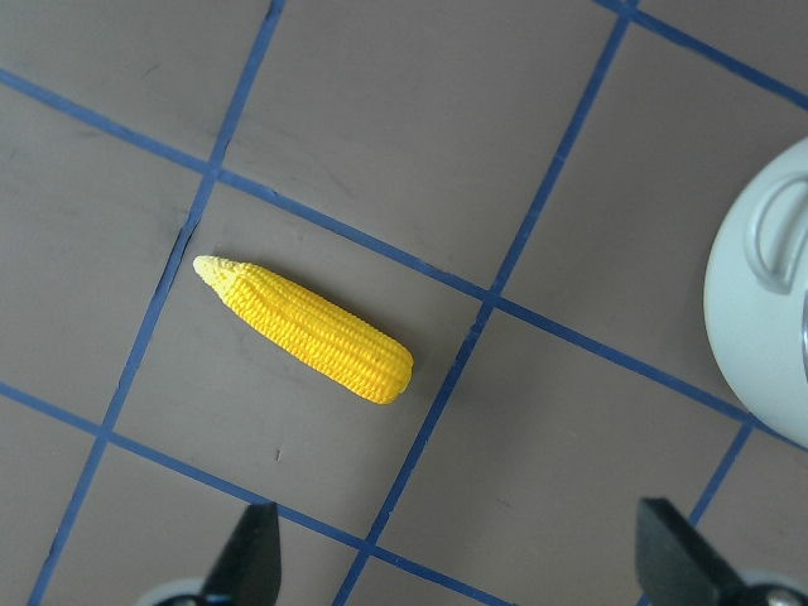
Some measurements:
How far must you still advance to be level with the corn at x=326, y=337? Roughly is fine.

27 cm

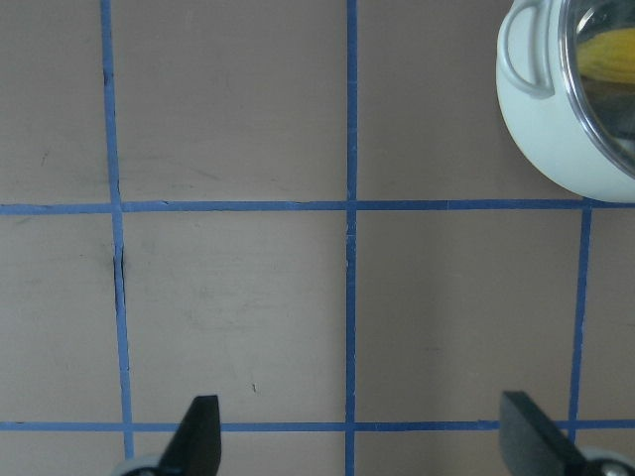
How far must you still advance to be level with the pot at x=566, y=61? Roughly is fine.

17 cm

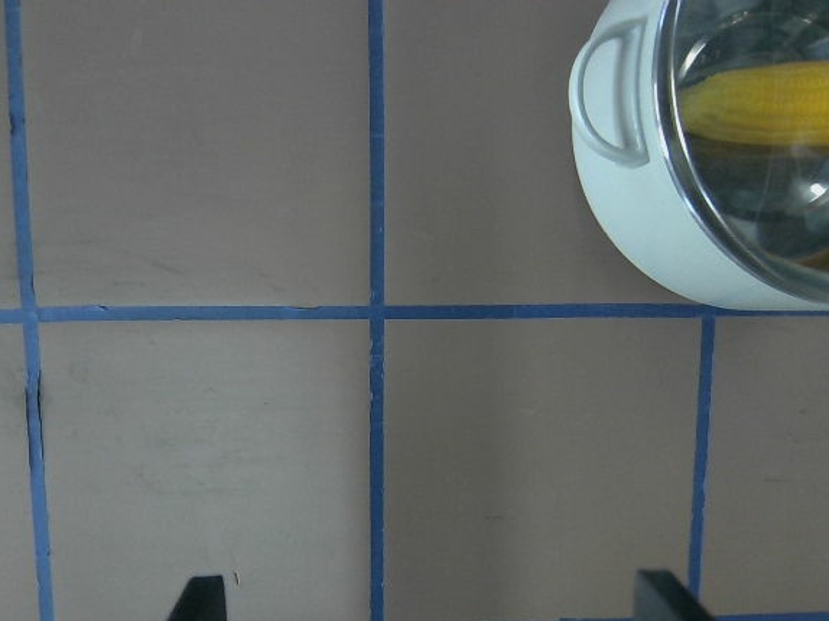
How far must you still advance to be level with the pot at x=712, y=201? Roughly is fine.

19 cm

